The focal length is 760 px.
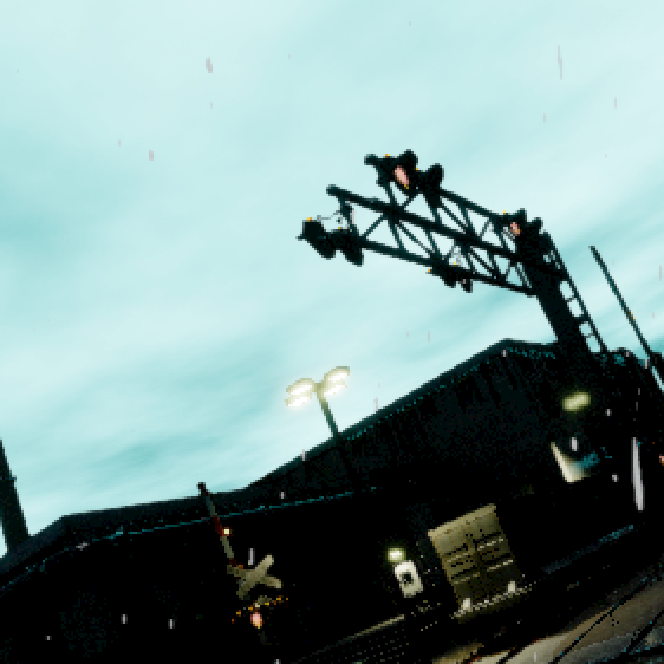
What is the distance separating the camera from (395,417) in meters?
57.5

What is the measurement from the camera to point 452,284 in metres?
15.1

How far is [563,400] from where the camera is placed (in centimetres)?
5838

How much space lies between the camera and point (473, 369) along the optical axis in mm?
53991

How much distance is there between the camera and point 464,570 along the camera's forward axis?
23.3 meters

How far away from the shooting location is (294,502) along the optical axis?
43254 millimetres

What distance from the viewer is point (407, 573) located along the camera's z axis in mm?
38111

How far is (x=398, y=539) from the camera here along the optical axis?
3852cm

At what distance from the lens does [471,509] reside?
4217 cm
